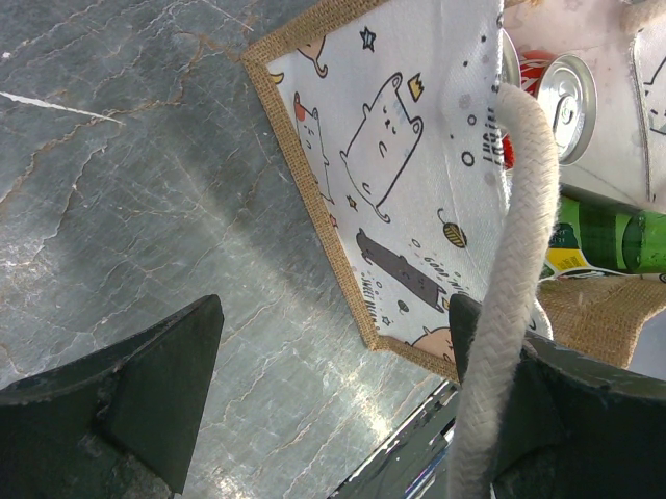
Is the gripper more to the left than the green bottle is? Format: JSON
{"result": true}
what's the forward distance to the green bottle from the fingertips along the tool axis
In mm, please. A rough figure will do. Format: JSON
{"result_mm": 57}
